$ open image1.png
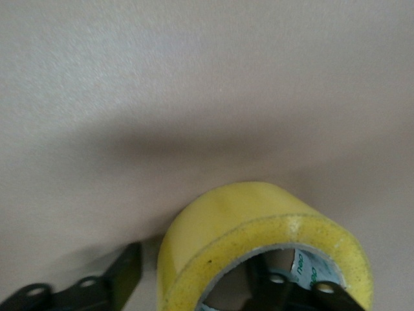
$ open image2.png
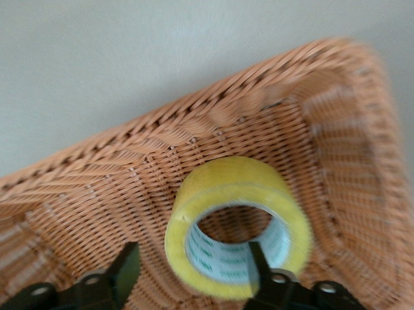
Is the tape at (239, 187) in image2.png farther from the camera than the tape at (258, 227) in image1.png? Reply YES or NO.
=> YES
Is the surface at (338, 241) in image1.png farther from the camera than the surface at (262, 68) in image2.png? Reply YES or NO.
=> NO
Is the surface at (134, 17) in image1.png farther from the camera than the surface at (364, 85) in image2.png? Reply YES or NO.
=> NO
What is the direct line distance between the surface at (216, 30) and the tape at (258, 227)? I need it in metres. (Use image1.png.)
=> 0.098m
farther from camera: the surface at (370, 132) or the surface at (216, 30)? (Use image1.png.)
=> The surface at (370, 132)
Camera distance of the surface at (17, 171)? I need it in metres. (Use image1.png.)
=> 0.120m
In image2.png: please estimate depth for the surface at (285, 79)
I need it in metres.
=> 0.144m
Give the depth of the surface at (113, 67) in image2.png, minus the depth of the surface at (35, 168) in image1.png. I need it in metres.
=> 0.079m
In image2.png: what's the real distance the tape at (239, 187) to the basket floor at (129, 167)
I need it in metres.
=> 0.107m
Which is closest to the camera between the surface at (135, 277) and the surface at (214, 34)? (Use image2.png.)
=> The surface at (135, 277)
